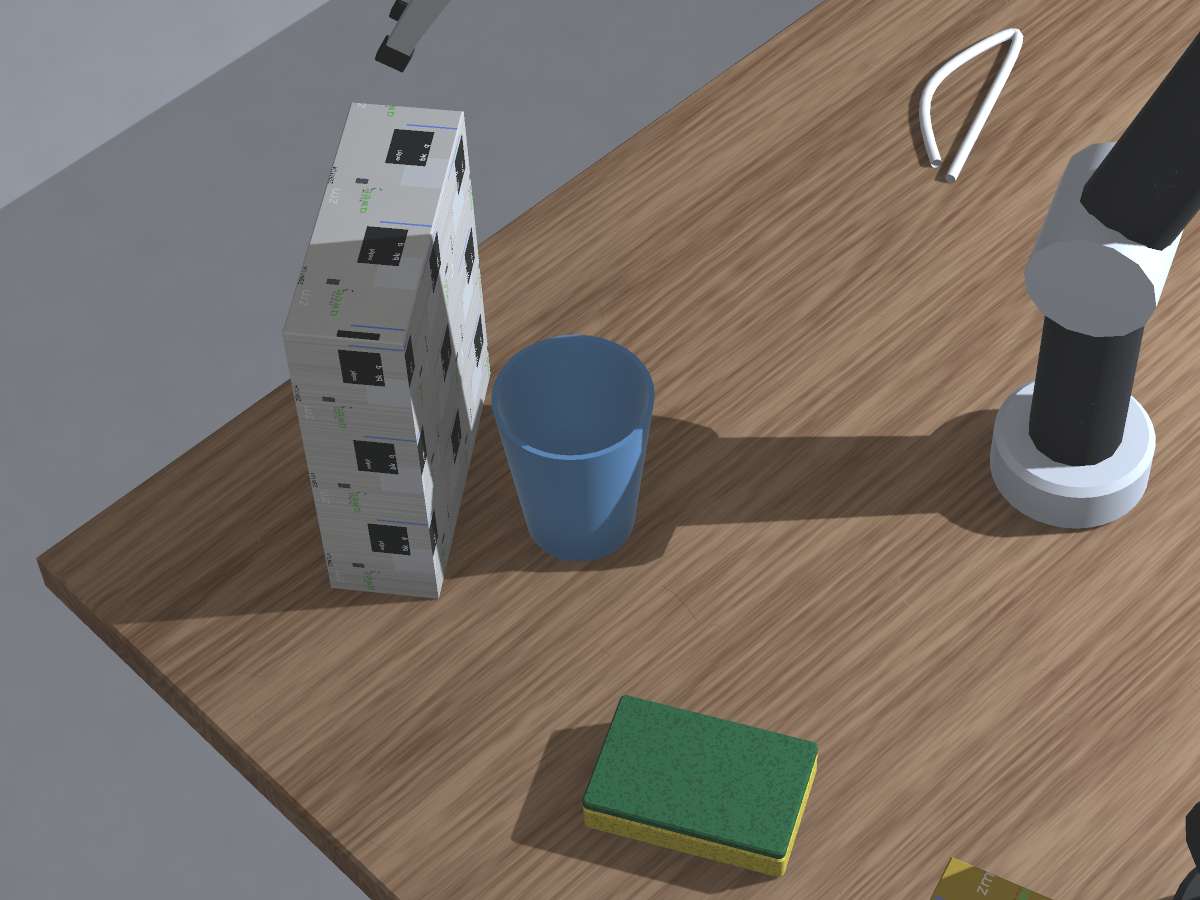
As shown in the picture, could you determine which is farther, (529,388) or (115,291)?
(115,291)

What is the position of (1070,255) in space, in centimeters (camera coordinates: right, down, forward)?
(22.8, -9.4, 125.8)

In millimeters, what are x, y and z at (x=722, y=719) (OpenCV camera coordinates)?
(62, 136, 1311)

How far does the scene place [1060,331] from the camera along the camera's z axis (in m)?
1.322

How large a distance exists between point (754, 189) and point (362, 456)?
1.255 feet

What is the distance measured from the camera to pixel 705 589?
1.392 metres

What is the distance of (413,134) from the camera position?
1320mm

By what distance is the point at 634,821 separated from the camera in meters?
1.281

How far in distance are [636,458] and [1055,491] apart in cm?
22.8

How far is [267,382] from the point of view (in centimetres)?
250.6

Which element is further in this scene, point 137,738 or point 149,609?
point 137,738

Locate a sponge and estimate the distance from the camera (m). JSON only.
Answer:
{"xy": [701, 785], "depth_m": 1.287}

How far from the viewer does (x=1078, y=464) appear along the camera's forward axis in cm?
139.0

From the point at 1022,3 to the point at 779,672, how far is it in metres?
0.544

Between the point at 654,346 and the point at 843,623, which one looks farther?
the point at 654,346

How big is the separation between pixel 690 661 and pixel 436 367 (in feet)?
0.674

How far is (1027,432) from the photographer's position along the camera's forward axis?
140.7 cm

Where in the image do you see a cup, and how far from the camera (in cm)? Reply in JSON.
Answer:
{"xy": [575, 418], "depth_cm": 140.8}

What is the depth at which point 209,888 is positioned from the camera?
85.05 inches
